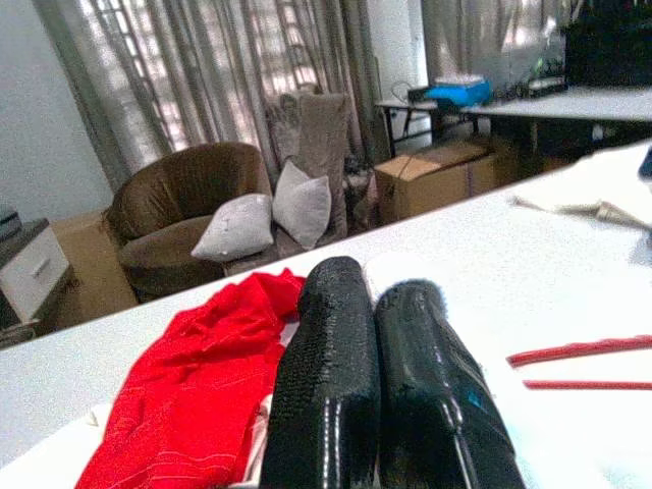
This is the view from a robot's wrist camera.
> How far away does pixel x=217, y=330 sit from the point where this was shot? Answer in cm. No need to be exact. Digits only.
42
> Please compute the straight-line distance between pixel x=231, y=265 and pixel x=199, y=457. Answer in cm. No need to be exact. Digits only.
113
> How far from the camera would you say pixel x=566, y=295 is? Answer in cm. No need to be exact. Digits only.
45
> Which sits in front relative to the camera, pixel x=229, y=445 or pixel x=362, y=326?
pixel x=362, y=326
> Estimate the distance between the camera and pixel x=199, y=457. Answer in cm. No need to be exact. Digits only.
26
